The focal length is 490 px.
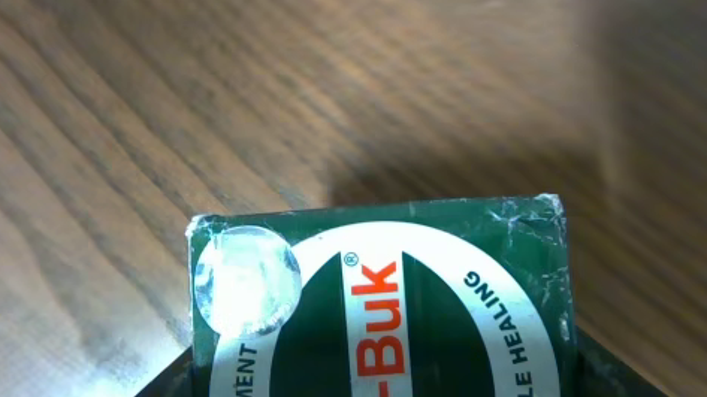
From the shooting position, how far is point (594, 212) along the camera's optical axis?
5.02 inches

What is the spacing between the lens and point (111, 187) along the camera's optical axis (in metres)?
0.14

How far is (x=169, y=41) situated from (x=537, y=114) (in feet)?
0.35

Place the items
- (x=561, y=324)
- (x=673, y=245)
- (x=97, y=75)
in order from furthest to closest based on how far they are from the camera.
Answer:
1. (x=97, y=75)
2. (x=673, y=245)
3. (x=561, y=324)

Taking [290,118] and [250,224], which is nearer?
[250,224]

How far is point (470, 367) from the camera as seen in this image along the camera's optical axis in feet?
0.23

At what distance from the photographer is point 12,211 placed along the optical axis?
145mm

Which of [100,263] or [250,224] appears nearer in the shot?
[250,224]

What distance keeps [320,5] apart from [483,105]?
0.06 metres

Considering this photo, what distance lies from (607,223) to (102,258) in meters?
0.14

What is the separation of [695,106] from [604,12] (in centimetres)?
3.6

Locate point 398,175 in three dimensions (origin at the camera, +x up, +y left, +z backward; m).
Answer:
(0.006, -0.013, -0.134)

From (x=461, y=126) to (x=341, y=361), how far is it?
8.2cm

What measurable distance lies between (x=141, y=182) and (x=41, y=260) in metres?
0.04

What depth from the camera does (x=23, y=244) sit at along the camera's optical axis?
14.4 cm

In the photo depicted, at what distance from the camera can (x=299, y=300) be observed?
0.237 ft

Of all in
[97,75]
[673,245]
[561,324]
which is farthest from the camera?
[97,75]

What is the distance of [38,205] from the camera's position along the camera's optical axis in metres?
0.14

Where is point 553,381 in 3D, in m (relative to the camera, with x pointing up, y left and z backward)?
(-0.027, -0.029, -0.069)

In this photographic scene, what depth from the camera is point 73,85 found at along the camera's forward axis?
0.15 m

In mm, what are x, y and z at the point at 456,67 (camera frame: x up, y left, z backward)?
(37, -29, -135)

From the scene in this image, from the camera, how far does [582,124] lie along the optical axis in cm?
13.0

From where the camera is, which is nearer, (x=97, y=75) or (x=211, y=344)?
(x=211, y=344)
